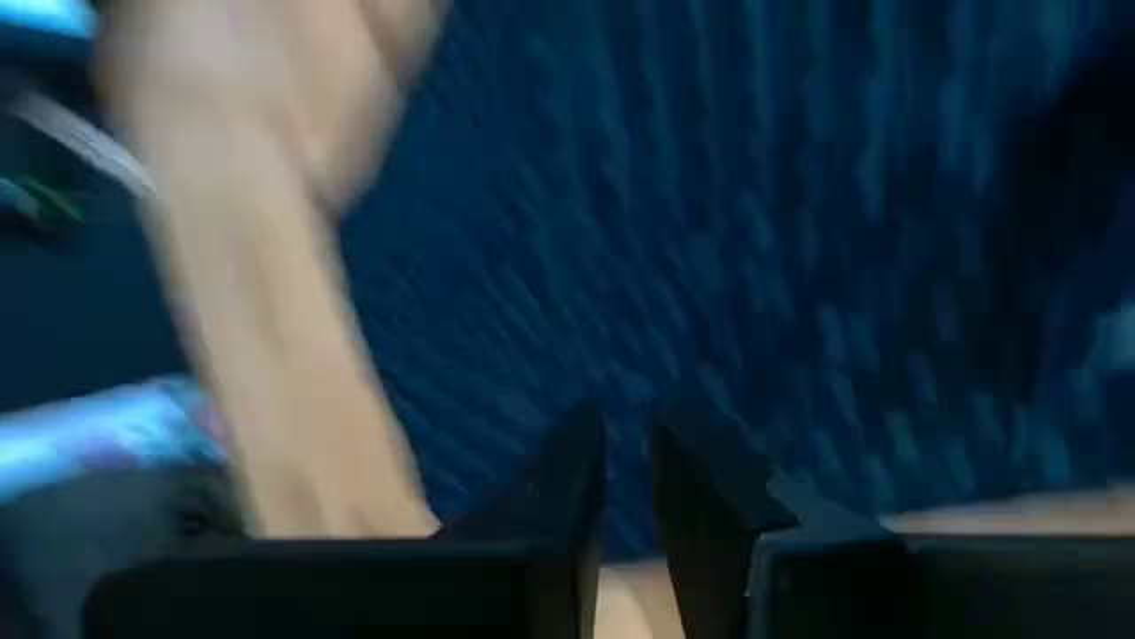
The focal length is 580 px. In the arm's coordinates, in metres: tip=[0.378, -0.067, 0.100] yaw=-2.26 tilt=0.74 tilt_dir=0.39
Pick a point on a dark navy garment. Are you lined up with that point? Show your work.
Dark navy garment: pixel (758, 205)
Spot straight below the gripper: (799, 373)
Gap right in the picture ≈ -0.013 m
Gap up in the picture ≈ 0.054 m
Picture right, in the arm's axes = (cos(yaw), sin(yaw)) = (cos(-2.26), sin(-2.26)) = (-0.636, -0.772)
Picture up, in the arm's axes = (-sin(yaw), cos(yaw)) = (0.772, -0.636)
Move = gap right · picture right + gap up · picture up = -0.013 · (-0.636, -0.772) + 0.054 · (0.772, -0.636) = (0.050, -0.024) m
Goal = tip + move = (0.378, -0.067) + (0.050, -0.024) = (0.428, -0.091) m
Length of the move = √(0.050² + (-0.024)²) = 0.055 m
Lined up (within 0.02 m)? 0.055 ≥ 0.02, so no
